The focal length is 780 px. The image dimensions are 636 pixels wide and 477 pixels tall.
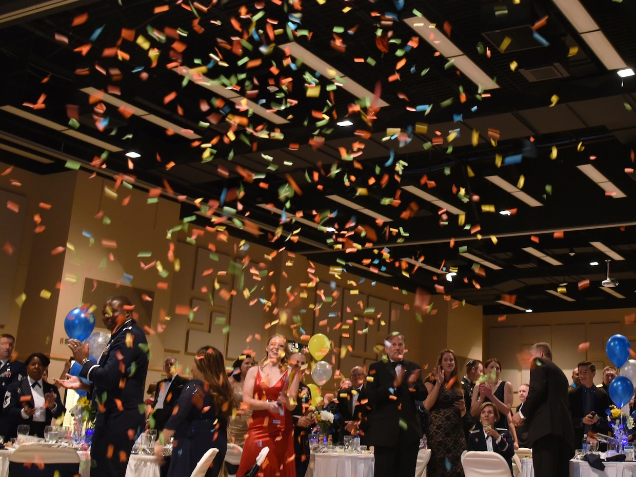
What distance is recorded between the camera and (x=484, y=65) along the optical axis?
809cm

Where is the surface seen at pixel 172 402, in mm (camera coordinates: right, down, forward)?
(-1193, 1348, 6656)

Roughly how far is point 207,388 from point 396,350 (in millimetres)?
1992

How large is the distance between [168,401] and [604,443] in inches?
142

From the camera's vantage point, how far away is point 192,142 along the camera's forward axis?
406 inches

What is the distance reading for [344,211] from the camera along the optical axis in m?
12.5

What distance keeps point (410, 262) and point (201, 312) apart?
474 centimetres

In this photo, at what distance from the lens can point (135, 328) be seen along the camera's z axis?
4883 millimetres

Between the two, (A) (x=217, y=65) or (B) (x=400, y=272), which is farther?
(B) (x=400, y=272)

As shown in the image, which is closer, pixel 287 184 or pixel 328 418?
pixel 328 418

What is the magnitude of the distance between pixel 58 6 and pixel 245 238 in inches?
347

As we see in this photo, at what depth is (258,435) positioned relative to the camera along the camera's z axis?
5.70 meters

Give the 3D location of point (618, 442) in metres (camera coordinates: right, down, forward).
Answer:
(2.45, 1.66, 6.31)

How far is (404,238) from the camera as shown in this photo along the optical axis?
1275cm

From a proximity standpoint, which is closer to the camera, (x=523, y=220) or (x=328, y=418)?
(x=328, y=418)

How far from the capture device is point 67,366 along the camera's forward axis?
9.64 meters

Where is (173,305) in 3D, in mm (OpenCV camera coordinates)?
(-2264, 1054, 12624)

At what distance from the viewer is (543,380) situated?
576 cm

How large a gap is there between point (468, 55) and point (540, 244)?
7.11 m

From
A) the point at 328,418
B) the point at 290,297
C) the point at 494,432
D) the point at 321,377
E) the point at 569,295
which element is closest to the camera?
the point at 494,432

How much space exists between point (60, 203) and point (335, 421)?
5.15 m

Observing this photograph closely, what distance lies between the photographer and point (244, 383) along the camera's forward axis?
5.83 metres

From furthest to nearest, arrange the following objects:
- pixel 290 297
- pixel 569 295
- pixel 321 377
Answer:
pixel 569 295 → pixel 290 297 → pixel 321 377
